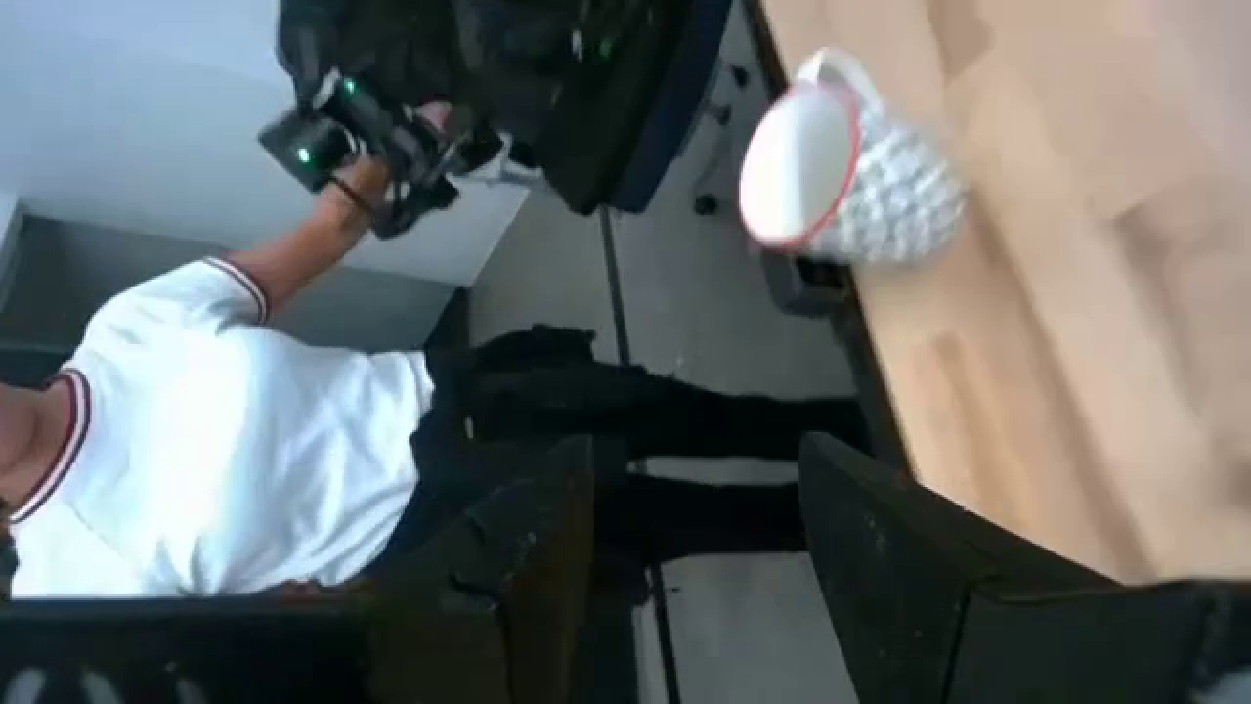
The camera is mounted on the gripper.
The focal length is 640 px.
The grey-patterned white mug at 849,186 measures 11.2 cm across.
